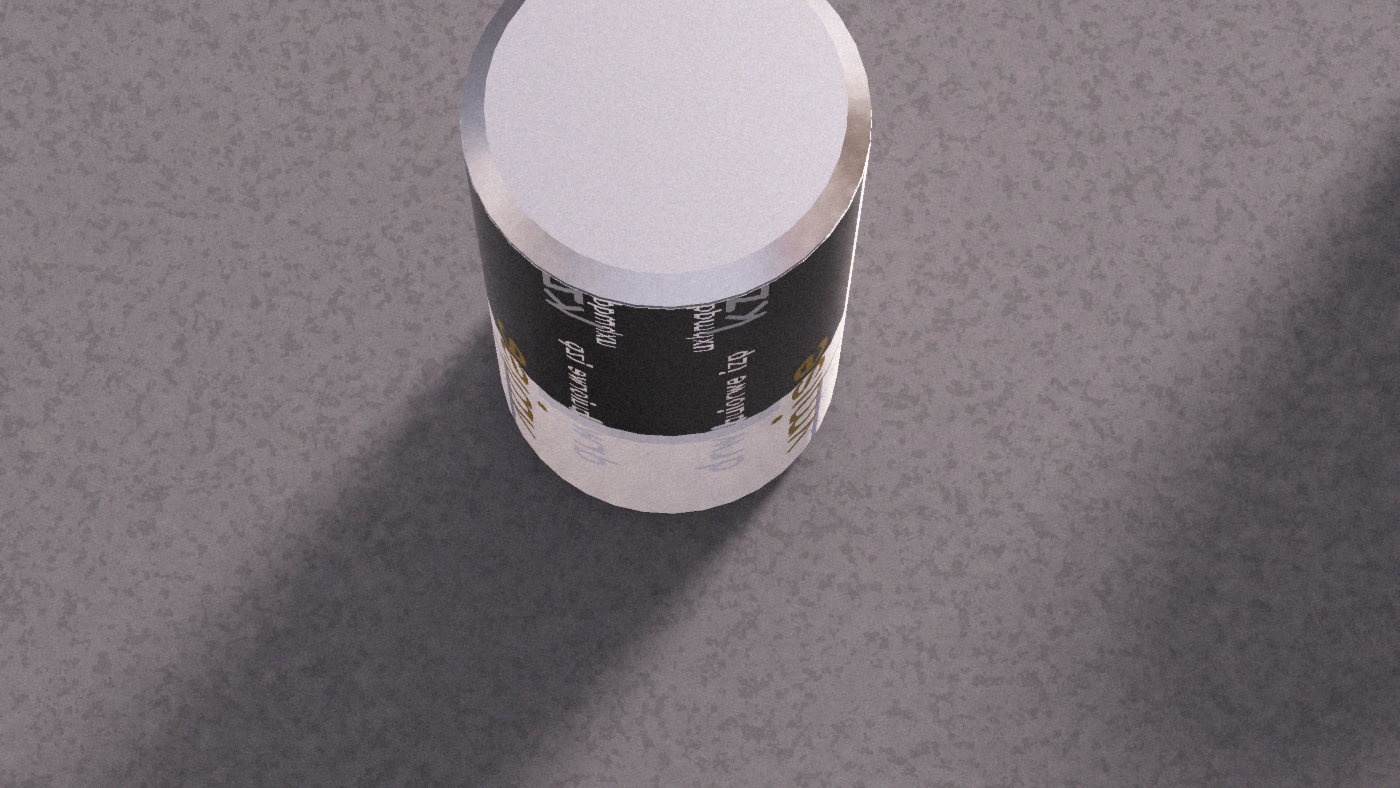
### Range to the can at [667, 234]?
Roughly 19.0 in

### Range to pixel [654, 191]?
Roughly 19.1 in

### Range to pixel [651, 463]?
Roughly 22.1 in

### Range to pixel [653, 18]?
Roughly 19.5 in

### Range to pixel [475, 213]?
Roughly 20.0 in

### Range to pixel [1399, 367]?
Roughly 23.8 in

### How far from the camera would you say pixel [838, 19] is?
Roughly 19.6 in

